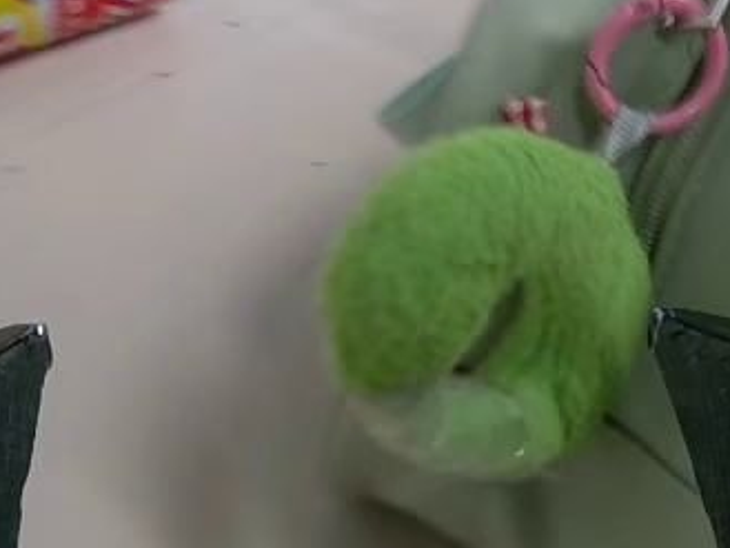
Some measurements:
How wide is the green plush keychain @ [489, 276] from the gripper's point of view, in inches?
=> 2.0 inches
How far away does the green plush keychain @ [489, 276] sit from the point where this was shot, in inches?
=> 5.1 inches
